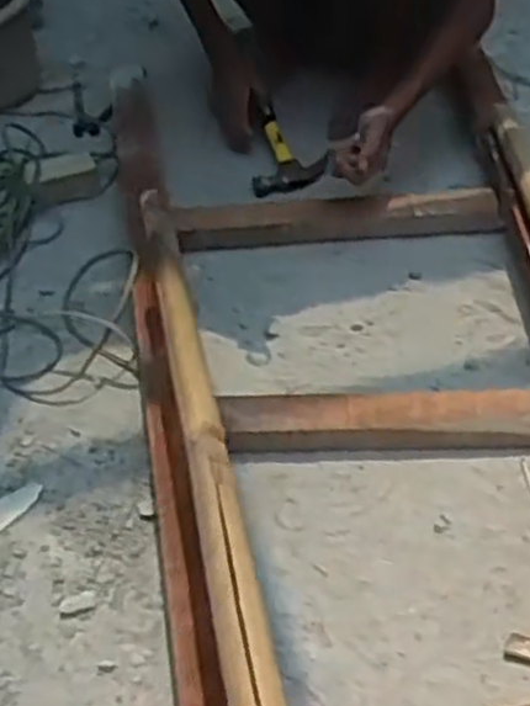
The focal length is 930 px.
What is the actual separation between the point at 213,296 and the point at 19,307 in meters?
0.264

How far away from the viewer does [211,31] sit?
1634 mm

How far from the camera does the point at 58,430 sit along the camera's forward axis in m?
1.100

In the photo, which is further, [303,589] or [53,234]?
[53,234]

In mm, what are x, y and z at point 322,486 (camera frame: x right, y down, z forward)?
(62, 145, 999)

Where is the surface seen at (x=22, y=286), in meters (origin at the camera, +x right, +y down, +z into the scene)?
(-0.330, -0.088, 1.324)

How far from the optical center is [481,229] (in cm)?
131.8

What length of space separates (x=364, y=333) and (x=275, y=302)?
13.4 cm

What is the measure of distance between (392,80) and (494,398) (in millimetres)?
783

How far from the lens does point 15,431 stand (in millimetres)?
1106

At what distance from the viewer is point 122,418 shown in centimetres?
109.7

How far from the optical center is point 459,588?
889 mm

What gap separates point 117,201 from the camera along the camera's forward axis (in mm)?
1414

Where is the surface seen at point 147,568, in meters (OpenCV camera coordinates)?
(-0.118, 0.218, 0.933)

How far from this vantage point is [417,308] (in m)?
1.214

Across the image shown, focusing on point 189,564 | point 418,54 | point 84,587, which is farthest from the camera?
point 418,54

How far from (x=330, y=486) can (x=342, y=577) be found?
0.123 m

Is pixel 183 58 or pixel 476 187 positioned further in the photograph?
pixel 183 58

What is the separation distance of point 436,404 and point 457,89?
561mm

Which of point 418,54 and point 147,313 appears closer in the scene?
point 147,313

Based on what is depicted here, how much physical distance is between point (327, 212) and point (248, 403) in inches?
15.58

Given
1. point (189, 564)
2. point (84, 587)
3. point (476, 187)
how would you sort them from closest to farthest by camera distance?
point (189, 564), point (84, 587), point (476, 187)

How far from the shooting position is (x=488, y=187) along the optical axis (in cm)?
134.5
